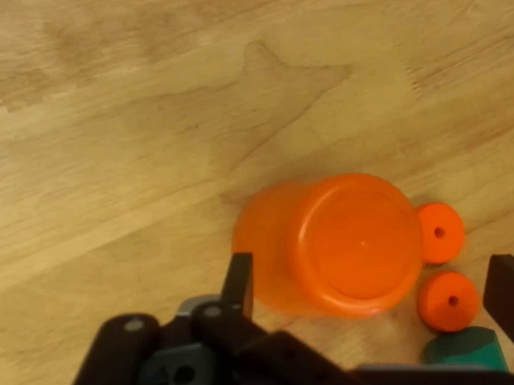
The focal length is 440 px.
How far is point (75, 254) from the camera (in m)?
0.217
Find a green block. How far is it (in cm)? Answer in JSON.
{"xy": [465, 348], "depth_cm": 24.2}
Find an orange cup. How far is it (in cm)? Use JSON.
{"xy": [329, 229], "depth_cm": 16.5}
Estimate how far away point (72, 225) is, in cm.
21.7
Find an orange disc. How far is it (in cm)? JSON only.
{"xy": [449, 297], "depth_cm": 26.0}
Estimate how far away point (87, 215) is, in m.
0.220
